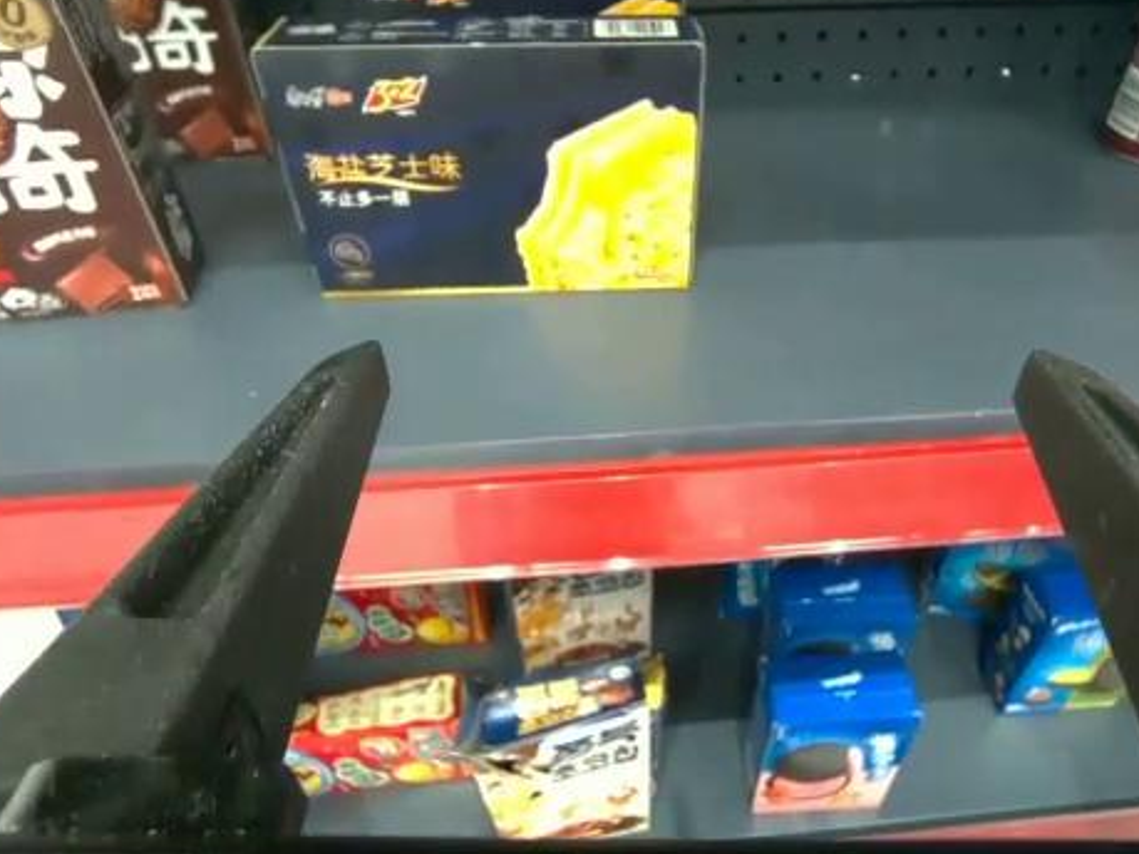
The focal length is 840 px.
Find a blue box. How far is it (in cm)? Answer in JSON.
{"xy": [504, 155], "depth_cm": 30.8}
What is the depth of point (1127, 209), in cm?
41.9
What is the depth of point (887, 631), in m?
0.573
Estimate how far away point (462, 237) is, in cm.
33.0
